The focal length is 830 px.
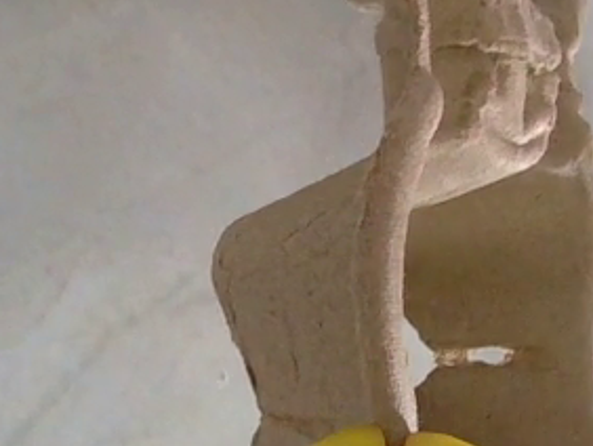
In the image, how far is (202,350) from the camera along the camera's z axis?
1.230ft

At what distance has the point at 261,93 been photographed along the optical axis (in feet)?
1.26

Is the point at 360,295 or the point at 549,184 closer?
the point at 360,295

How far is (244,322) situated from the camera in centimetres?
13.0

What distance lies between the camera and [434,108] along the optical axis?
9.9cm

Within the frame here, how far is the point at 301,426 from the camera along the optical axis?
0.402ft

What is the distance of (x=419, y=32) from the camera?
0.337 ft

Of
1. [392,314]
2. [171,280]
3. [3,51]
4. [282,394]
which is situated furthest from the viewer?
[171,280]

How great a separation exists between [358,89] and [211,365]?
14.7cm

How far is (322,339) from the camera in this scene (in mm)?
110

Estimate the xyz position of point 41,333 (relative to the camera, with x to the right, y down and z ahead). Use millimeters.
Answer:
(-102, 44, 350)

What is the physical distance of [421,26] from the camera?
10.3cm

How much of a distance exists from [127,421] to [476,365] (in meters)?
0.23

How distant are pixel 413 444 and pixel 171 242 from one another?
0.29 meters

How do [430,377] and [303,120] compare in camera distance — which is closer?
[430,377]

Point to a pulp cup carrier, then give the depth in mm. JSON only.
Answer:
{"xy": [423, 144], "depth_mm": 97}

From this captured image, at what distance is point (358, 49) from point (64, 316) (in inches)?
7.18

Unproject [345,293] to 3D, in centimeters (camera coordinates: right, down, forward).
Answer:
(0.6, 0.9, 10.2)
